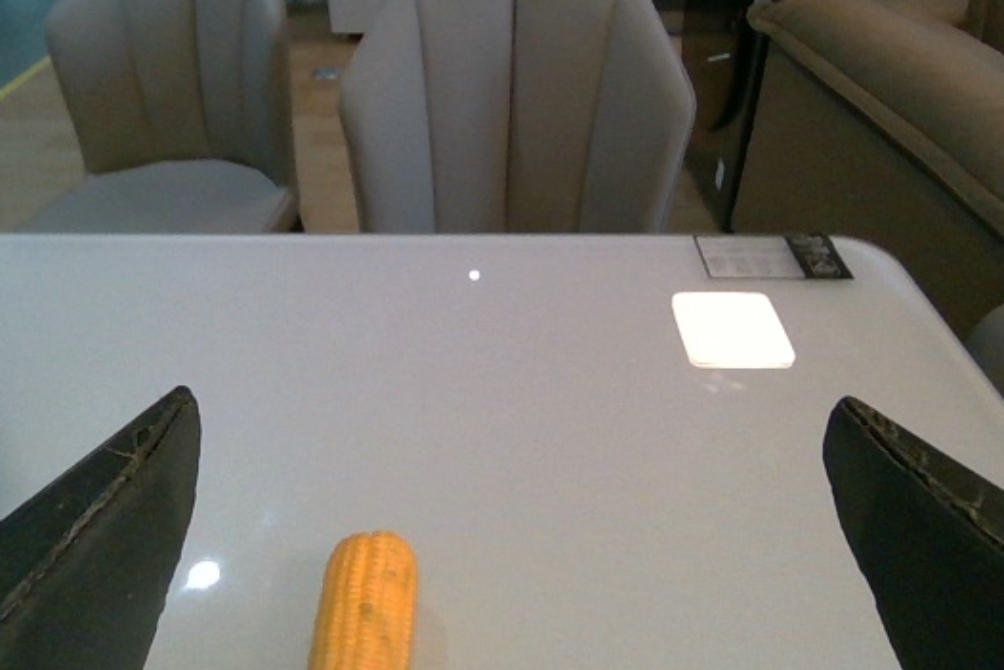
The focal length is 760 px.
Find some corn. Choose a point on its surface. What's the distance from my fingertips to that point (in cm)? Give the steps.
Where the fingertips would meet: pixel (508, 420), depth ≈ 10.0 cm
Corn: pixel (363, 615), depth ≈ 37.2 cm
Forward = object depth - fingertip depth = 37.2 - 10.0 = 27.2 cm
Right of the fingertips ≈ -5.0 cm
Down from the fingertips ≈ 15.7 cm
Distance = sqrt(forward^2 + right^2 + down^2) = sqrt(27.2^2 + (-5.0)^2 + 15.7^2) = 31.8 cm
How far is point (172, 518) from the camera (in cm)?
9.0
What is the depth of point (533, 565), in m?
0.459
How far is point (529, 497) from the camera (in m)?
0.509
